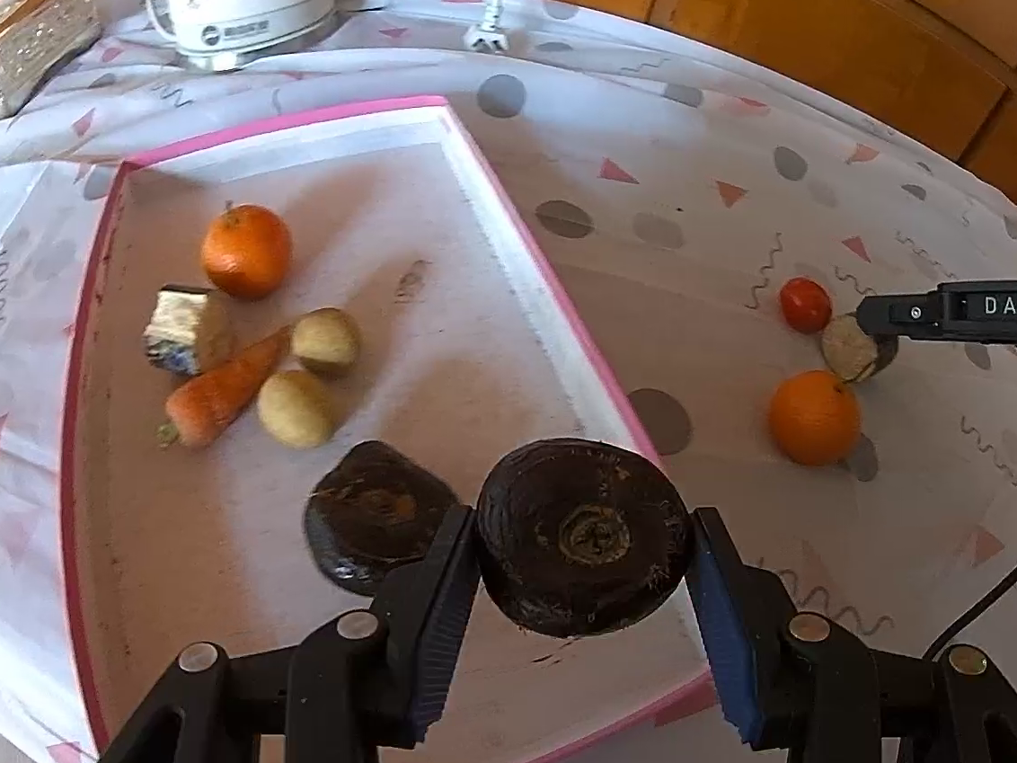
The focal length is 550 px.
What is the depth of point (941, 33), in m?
0.389
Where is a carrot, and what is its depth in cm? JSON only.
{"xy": [213, 399], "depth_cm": 15.6}
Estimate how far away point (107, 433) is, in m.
0.152
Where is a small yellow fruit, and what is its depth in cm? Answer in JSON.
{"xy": [297, 412], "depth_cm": 16.0}
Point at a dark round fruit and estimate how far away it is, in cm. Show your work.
Position in the image: (582, 528)
Edges: (478, 548), (688, 523)
Apparent span = √((688 − 478)² + (548 − 523)²) = 211 px
True span ≈ 4.1 cm
Distance = focal length × true span / apparent span = 550 × 4.1 / 211 = 10.7 cm
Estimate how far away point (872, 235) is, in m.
0.376
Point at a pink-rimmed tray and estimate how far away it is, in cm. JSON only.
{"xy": [182, 545], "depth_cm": 14.2}
